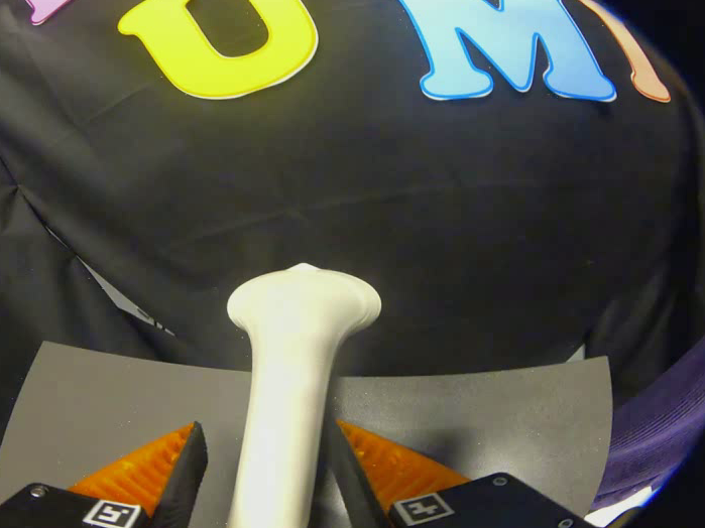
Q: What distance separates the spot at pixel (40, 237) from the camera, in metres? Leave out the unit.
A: 0.507
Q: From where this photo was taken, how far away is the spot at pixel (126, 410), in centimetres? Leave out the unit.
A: 17.9
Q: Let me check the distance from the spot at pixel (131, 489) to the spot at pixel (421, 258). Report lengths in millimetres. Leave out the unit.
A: 608
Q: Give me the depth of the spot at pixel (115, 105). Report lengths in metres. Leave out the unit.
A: 0.407
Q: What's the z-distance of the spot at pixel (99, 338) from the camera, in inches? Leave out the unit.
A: 24.8
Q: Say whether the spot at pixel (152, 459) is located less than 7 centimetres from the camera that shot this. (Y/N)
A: N.
